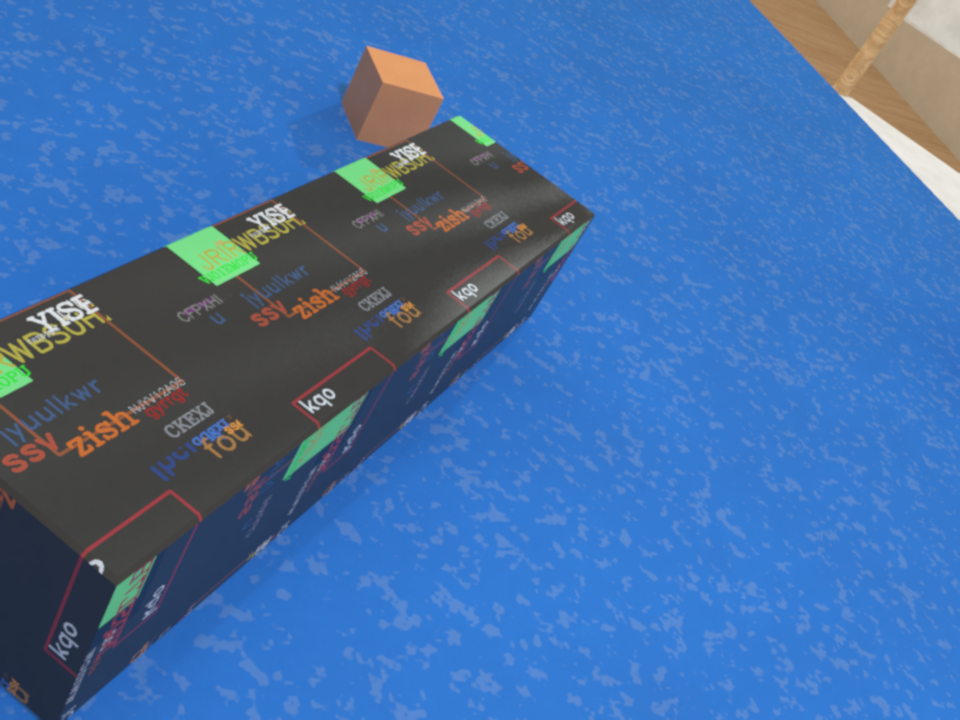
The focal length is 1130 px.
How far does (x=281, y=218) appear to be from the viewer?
0.812 ft

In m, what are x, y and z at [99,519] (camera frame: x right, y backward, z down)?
(-0.057, -0.168, 0.024)

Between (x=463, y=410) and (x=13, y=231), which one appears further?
(x=463, y=410)

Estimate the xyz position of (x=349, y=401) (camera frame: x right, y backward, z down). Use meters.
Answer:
(-0.025, -0.213, 0.008)

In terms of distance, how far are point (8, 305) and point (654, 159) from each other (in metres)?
0.305

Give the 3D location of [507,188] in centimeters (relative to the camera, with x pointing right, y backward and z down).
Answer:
(0.7, -30.8, -4.7)

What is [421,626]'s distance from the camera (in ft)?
0.774

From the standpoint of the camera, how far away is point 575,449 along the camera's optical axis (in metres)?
0.306

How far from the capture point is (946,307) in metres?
0.514

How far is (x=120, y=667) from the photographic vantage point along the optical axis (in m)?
0.194

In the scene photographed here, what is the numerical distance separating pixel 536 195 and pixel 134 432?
0.520ft

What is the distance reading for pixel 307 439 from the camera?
20.2 cm

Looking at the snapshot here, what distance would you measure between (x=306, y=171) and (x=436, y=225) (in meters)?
0.088

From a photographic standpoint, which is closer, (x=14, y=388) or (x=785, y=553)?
(x=14, y=388)

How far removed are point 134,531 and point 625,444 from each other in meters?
0.176

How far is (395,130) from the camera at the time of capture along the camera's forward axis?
1.244ft

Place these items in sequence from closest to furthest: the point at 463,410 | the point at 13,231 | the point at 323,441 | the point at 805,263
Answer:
the point at 323,441
the point at 13,231
the point at 463,410
the point at 805,263

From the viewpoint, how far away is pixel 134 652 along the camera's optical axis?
0.196 meters

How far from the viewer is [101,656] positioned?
0.587 ft

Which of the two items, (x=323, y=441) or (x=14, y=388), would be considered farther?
(x=323, y=441)

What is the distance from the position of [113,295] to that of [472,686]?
10.5 centimetres

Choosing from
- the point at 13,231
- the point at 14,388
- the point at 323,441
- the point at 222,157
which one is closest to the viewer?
the point at 14,388

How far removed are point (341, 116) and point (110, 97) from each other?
3.25 inches
